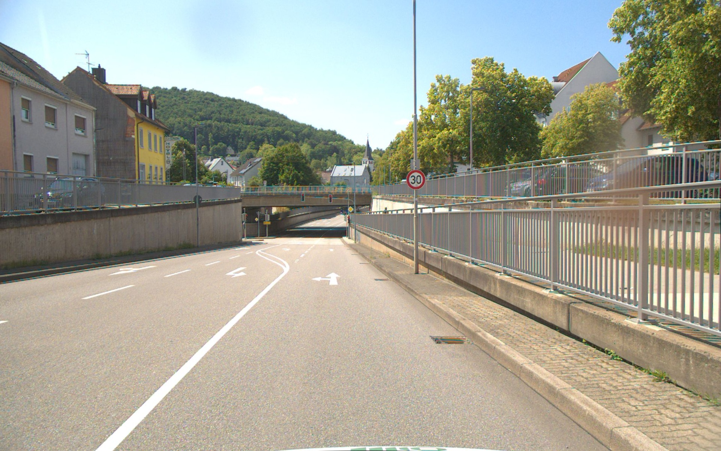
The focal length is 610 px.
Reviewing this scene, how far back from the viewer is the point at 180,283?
53.6 feet

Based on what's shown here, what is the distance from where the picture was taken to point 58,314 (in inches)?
410

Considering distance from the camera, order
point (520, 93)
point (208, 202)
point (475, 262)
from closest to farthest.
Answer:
point (475, 262) < point (520, 93) < point (208, 202)

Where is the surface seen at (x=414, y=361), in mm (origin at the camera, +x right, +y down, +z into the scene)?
(556, 1535, 6996)

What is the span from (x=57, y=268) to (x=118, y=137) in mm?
38636

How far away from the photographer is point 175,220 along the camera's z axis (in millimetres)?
37780

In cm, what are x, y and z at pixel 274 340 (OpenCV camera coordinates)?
(-126, 154, 830)

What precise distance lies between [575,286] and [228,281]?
1164 centimetres

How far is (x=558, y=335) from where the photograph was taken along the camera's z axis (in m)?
7.79

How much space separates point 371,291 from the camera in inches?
586

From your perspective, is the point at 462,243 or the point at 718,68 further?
the point at 718,68

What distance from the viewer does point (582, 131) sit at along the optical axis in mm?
51770

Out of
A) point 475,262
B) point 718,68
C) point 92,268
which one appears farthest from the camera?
point 92,268

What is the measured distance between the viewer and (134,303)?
11999 mm

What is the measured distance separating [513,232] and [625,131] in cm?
5105

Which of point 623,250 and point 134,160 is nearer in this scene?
point 623,250

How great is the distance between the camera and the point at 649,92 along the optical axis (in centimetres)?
1982

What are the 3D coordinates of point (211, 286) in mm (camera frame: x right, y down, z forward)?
(-3985, 1589, 15551)

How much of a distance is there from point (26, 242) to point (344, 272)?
1031 centimetres

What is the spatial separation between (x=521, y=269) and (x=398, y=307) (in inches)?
109

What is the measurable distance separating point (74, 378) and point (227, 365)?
1545 mm

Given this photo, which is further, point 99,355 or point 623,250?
point 99,355

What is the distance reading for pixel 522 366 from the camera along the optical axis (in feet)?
20.9
